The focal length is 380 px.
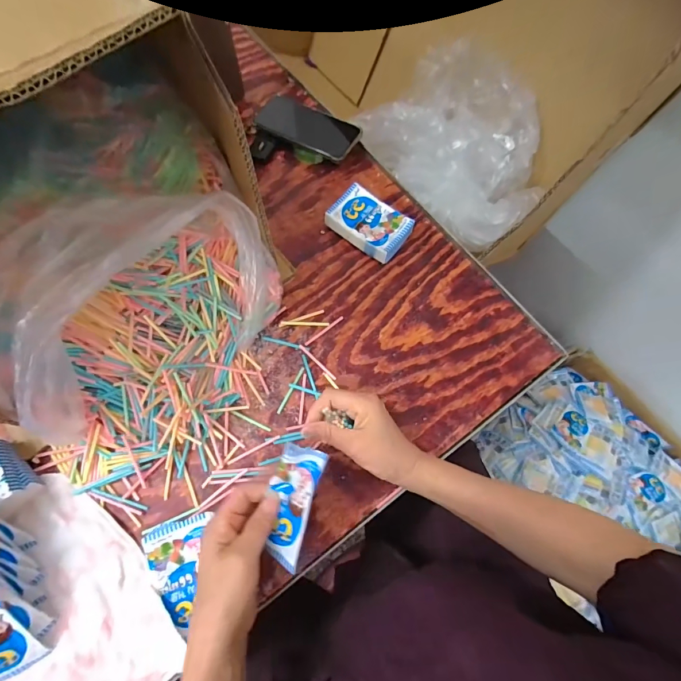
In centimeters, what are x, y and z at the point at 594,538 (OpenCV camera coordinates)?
(21.4, 16.7, 32.0)

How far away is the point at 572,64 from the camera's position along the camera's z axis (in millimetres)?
515

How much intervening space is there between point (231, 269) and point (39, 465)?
0.998ft

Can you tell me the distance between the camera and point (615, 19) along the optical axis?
46.0cm

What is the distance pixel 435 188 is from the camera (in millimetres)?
555

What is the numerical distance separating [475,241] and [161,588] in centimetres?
56.2

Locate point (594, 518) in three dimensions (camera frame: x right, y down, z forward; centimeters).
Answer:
(21.8, 15.3, 32.6)

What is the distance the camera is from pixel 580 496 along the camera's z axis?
776 mm

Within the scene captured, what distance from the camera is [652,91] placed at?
0.48 m

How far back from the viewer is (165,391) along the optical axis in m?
0.43

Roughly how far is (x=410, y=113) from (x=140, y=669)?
0.80 m

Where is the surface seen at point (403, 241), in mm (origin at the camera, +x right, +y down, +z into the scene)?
(88, -139, 531)

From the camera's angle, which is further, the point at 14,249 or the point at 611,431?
the point at 611,431

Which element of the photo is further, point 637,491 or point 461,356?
point 637,491

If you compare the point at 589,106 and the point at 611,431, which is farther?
the point at 611,431

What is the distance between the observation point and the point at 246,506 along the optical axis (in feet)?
1.15

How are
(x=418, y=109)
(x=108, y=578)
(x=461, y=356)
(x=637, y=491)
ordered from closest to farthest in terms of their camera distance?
(x=108, y=578)
(x=461, y=356)
(x=418, y=109)
(x=637, y=491)

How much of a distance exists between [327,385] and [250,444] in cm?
11.2

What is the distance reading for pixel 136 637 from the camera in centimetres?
36.2

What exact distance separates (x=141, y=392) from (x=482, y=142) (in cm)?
60.4

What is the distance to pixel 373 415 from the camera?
1.218ft

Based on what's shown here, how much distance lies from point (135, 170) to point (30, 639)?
47.1cm

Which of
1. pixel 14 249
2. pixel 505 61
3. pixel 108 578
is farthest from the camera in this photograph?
pixel 505 61
